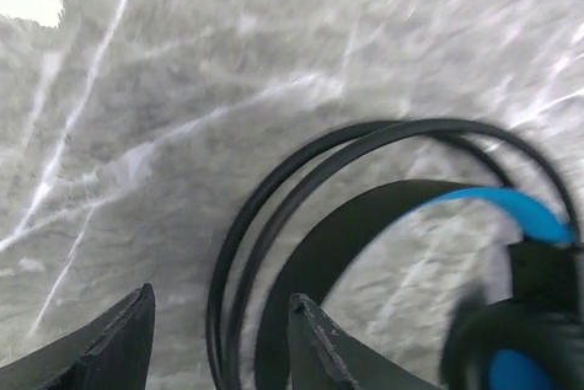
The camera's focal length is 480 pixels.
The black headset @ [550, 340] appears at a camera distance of 21 cm.
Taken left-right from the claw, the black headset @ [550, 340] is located 14 cm to the right.
